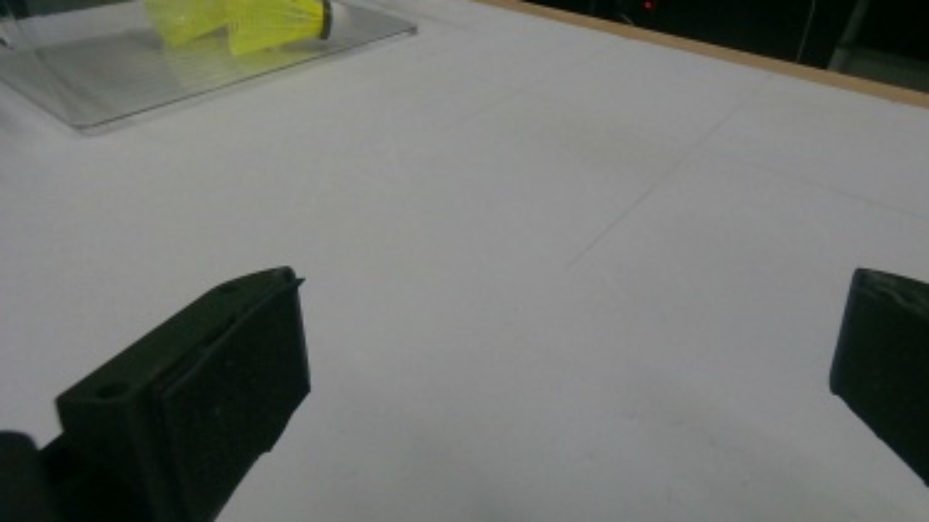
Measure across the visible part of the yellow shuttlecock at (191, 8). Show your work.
Actual span ≈ 4.2 cm
Edges: (147, 8), (229, 8)
Span in pixels = 229 − 147 = 82 px
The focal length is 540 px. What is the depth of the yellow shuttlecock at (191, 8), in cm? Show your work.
Distance from the camera = focal length × actual span ÷ span in pixels = 540 × 4.2 ÷ 82 = 27.7 cm
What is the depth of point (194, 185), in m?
0.247
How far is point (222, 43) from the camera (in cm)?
32.4
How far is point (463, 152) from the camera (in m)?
0.281
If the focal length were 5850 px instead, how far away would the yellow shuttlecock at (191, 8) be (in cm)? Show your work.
Distance from the camera = focal length × actual span ÷ span in pixels = 5850 × 4.2 ÷ 82 = 299.6 cm
